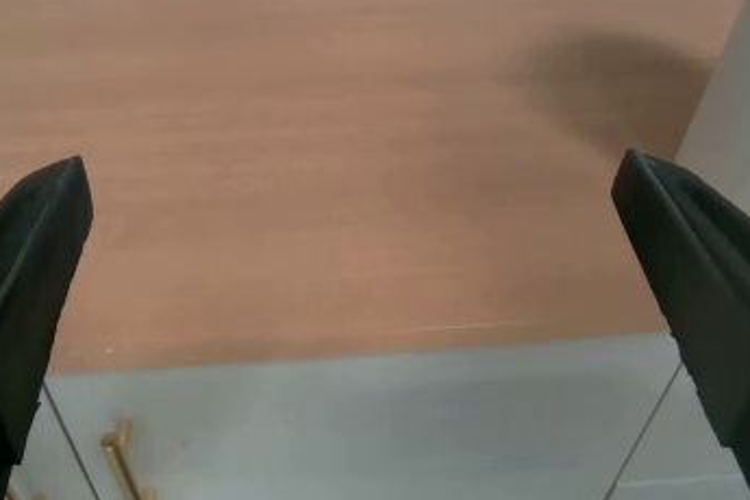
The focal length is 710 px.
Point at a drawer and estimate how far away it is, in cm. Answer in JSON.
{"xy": [409, 461], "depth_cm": 51.1}
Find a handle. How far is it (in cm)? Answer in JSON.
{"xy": [140, 498], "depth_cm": 49.0}
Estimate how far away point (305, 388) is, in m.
0.417
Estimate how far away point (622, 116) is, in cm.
54.7
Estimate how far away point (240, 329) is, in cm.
39.8
